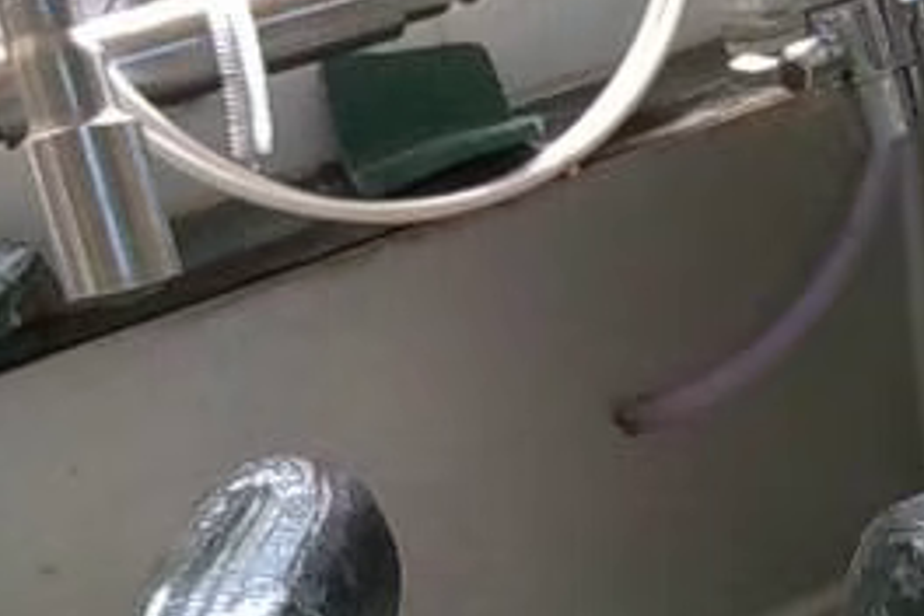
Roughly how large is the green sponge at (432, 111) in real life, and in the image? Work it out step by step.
True size ≈ 6.2 cm
Edges: (339, 132), (506, 96)
Size in the image = √((506 − 339)² + (132 − 96)²) = 171 px
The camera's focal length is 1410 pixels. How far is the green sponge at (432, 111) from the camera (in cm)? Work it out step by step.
Depth = focal length × true size ÷ size in the image = 1410 × 6.2 ÷ 171 = 51.1 cm
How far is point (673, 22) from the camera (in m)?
0.51
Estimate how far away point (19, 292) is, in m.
0.43
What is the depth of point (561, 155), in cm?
47.9
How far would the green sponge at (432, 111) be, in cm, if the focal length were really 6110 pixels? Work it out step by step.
Depth = focal length × true size ÷ size in the image = 6110 × 6.2 ÷ 171 = 221.5 cm
